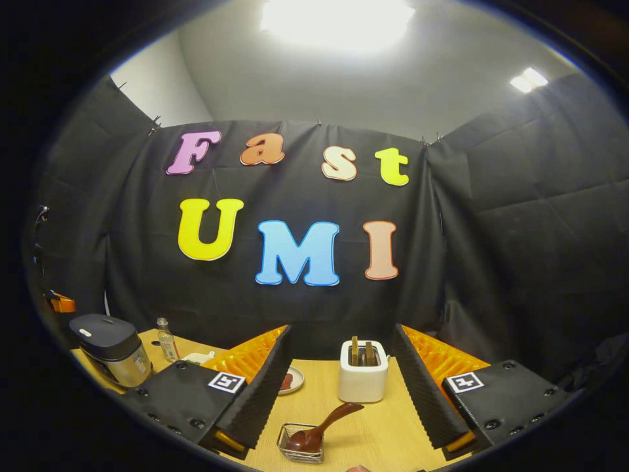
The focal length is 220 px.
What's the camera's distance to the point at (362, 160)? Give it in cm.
116.4
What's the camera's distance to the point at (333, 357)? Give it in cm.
84.1
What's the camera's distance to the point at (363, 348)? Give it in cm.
51.0
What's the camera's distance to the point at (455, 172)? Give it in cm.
91.9
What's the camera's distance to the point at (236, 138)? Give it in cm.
109.4
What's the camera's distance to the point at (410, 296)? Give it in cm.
94.1
